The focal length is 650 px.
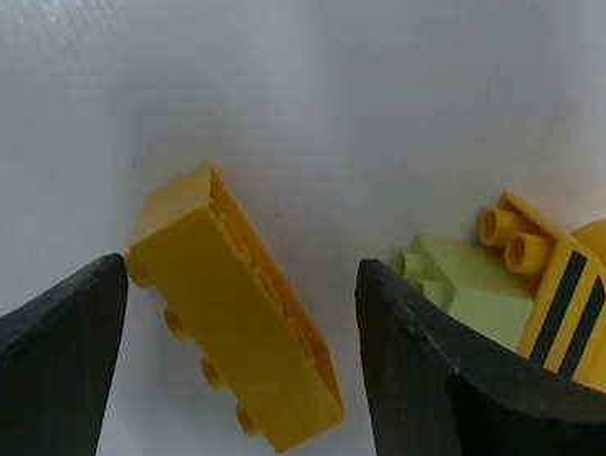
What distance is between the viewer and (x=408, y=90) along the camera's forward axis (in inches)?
6.27

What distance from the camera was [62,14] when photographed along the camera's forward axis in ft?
0.468

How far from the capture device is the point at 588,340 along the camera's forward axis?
0.155 meters

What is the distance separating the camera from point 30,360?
9.0cm

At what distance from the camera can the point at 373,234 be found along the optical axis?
0.172 meters

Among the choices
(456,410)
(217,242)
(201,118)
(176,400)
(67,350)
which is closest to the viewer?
(456,410)

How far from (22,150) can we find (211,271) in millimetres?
59

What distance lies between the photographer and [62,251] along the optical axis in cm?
16.4

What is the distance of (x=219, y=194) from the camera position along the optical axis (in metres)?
0.152

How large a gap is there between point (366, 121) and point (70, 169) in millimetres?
74

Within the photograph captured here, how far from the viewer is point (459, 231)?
0.175 m

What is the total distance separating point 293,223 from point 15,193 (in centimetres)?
7.0

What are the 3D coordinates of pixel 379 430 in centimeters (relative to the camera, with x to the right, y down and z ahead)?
(1.4, 3.6, 12.0)

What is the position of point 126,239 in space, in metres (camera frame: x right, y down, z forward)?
(-0.045, 0.003, 0.165)

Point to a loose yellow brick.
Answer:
[235,307]

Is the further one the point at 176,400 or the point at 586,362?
the point at 176,400

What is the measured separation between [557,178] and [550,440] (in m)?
0.133

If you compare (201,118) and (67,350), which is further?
(201,118)
